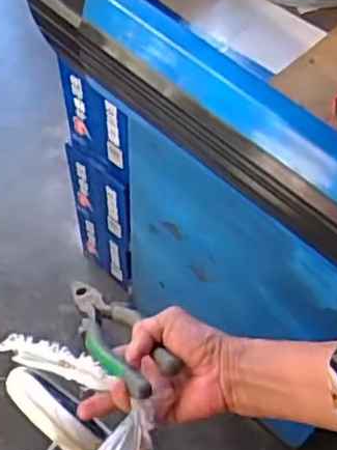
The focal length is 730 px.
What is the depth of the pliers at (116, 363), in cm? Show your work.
Opposite edges: (75, 282), (170, 377)
Physical span parallel to the image plane ≈ 12.3 cm
Span in pixels = √((170 − 75)² + (377 − 282)²) = 134 px
Depth = focal length × physical span / span in pixels = 730 × 12.3 / 134 = 67.0 cm
